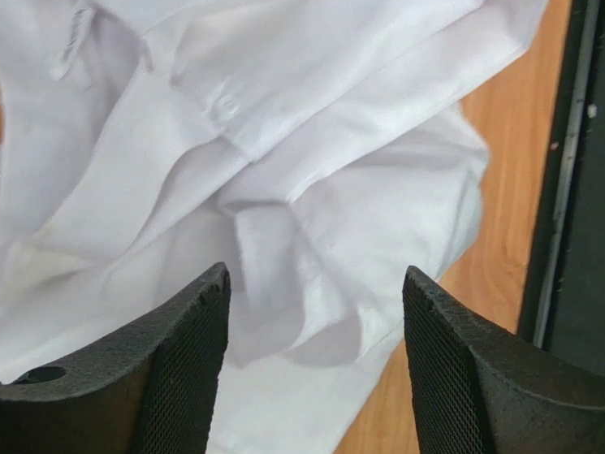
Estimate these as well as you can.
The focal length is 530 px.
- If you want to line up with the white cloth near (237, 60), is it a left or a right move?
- left
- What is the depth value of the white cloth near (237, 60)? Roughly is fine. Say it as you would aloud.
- twenty-eight centimetres
